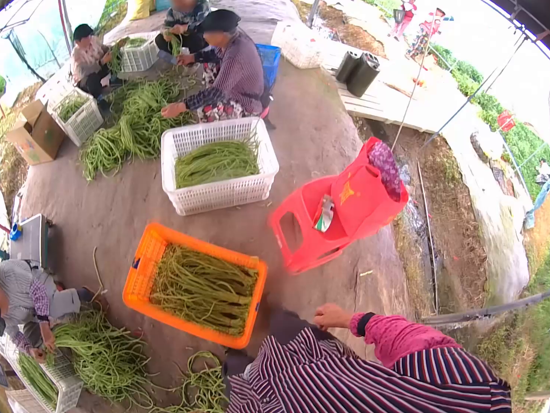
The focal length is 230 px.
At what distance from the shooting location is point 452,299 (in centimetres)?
200.5

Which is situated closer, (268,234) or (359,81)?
(268,234)

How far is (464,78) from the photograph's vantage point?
2.912m

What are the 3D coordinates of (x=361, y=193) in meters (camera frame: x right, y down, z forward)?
(0.304, -0.047, 0.763)

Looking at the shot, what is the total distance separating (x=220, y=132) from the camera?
1321mm

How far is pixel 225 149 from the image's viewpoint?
134.4cm

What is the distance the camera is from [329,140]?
5.718ft

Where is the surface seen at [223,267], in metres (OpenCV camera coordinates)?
(-0.261, 0.307, 1.099)

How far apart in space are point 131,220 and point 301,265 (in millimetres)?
1100

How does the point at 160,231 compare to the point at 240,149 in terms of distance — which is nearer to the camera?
the point at 160,231

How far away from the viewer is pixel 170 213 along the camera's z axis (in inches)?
51.84

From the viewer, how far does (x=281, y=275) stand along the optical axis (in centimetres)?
126.0

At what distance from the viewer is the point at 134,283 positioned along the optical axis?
893 millimetres

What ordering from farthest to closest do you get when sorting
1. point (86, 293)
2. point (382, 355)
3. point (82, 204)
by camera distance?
point (82, 204), point (86, 293), point (382, 355)

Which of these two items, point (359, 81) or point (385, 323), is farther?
point (359, 81)

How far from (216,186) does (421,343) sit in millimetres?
1111

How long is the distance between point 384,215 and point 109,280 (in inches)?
59.55

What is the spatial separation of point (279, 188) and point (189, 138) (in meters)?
0.657

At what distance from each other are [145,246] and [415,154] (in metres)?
3.071

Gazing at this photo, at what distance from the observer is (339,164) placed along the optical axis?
1.671 m

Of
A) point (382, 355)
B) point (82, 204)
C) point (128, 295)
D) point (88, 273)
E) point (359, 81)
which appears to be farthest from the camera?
point (359, 81)

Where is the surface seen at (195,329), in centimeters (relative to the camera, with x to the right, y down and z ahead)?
(-36.6, 55.8, 88.6)

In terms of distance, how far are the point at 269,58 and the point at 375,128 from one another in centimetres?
177.1
